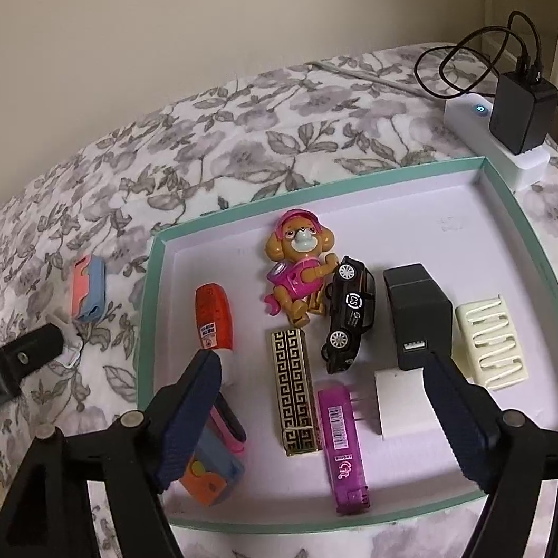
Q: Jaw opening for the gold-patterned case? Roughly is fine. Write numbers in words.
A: two centimetres
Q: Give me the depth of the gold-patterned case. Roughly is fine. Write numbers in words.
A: nineteen centimetres
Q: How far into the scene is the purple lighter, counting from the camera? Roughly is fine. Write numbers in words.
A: seventeen centimetres
